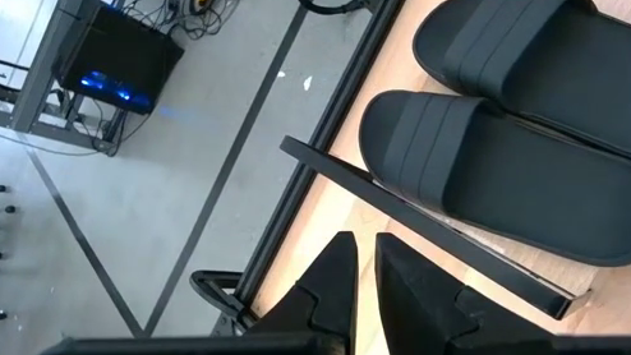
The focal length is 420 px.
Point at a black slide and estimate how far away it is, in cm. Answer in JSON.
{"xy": [519, 44], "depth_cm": 28.6}
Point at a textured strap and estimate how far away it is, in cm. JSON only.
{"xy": [510, 17], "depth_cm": 30.0}
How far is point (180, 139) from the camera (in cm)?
218.6
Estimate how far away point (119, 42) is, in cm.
211.4
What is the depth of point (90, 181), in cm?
270.3
